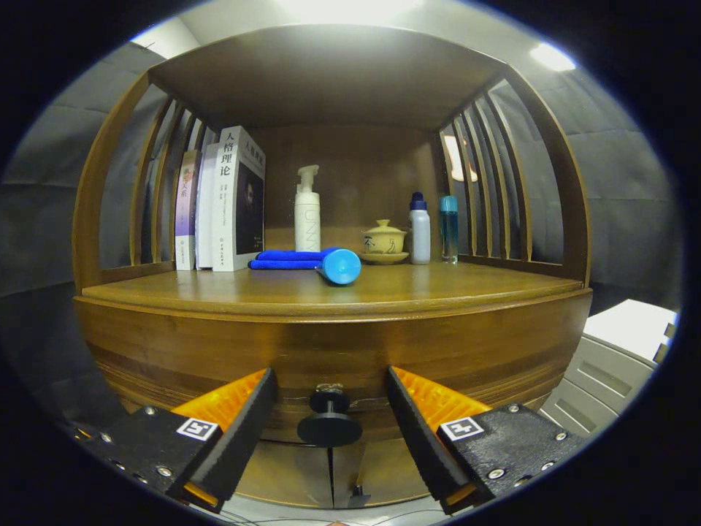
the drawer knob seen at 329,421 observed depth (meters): 0.100
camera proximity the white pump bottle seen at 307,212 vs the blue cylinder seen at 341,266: blue cylinder
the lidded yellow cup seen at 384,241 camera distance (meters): 0.388
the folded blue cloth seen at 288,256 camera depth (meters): 0.347
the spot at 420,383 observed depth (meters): 0.120
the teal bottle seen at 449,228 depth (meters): 0.430
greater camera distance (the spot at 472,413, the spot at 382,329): spot at 382,329
